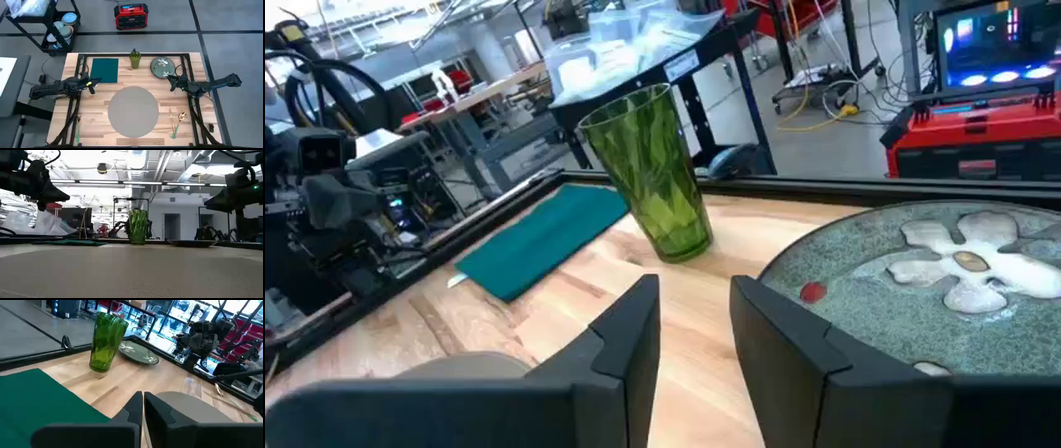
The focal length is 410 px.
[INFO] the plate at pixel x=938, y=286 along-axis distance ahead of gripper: 5.0 inches
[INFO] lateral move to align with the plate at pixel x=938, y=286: 6.4 inches right
